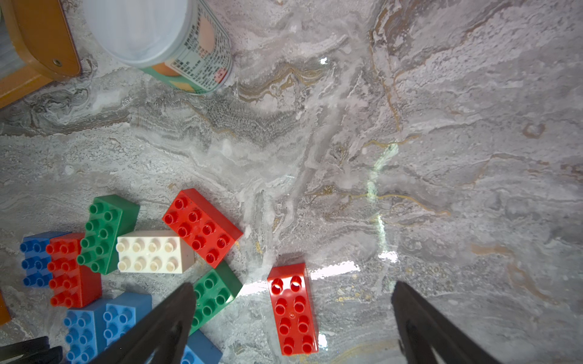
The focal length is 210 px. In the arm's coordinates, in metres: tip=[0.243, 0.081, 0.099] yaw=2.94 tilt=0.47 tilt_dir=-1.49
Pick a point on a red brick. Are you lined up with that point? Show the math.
Red brick: at (293, 317)
Where the gripper would land: (306, 237)
Offset right in the picture ≈ -0.010 m
Offset up in the picture ≈ -0.057 m
Picture right, in the arm's axes = (cos(yaw), sin(yaw)) = (cos(2.94), sin(2.94)) = (-0.980, 0.200)
Picture up, in the arm's axes = (-sin(yaw), cos(yaw)) = (-0.200, -0.980)
Move = offset right × picture right + offset up × picture up = -0.010 × (-0.980, 0.200) + (-0.057) × (-0.200, -0.980) = (0.021, 0.054) m
New position = tip + move = (0.243, 0.081) + (0.021, 0.054) = (0.264, 0.135) m
Length of the move = √(0.021² + 0.054²) = 0.058 m
Lined up (within 0.02 m)? 0.058 ≥ 0.02, so no
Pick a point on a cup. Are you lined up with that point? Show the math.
Cup: at (176, 47)
Where the gripper would land: (306, 237)
Offset right in the picture ≈ -0.075 m
Offset up in the picture ≈ 0.124 m
Picture right, in the arm's axes = (cos(yaw), sin(yaw)) = (cos(2.94), sin(2.94)) = (-0.980, 0.200)
Picture up, in the arm's axes = (-sin(yaw), cos(yaw)) = (-0.200, -0.980)
Move = offset right × picture right + offset up × picture up = -0.075 × (-0.980, 0.200) + 0.124 × (-0.200, -0.980) = (0.049, -0.137) m
New position = tip + move = (0.243, 0.081) + (0.049, -0.137) = (0.292, -0.056) m
Length of the move = √(0.049² + (-0.137)²) = 0.145 m
Lined up (within 0.02 m)? 0.145 ≥ 0.02, so no
